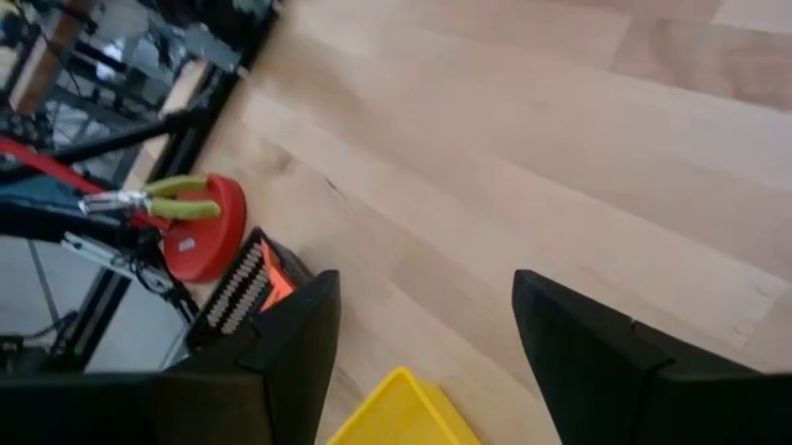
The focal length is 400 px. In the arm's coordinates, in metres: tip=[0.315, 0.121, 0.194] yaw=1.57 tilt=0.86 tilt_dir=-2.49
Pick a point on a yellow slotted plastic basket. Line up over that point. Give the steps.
Yellow slotted plastic basket: pixel (405, 414)
Spot straight below the gripper: (584, 318)
Gap right in the picture: about -0.137 m
Gap up in the picture: about -0.070 m
Picture right, in the arm's axes = (cos(yaw), sin(yaw)) = (cos(1.57), sin(1.57)) = (0.001, 1.000)
Picture up, in the arm's axes = (-sin(yaw), cos(yaw)) = (-1.000, 0.001)
Move = gap right * picture right + gap up * picture up = -0.137 * (0.001, 1.000) + (-0.070) * (-1.000, 0.001) = (0.070, -0.137) m
New position = tip + move = (0.315, 0.121) + (0.070, -0.137) = (0.385, -0.016) m
Length of the move = sqrt(0.070^2 + (-0.137)^2) = 0.154 m
Lined up already (within 0.02 m)? 0.154 >= 0.02, so no
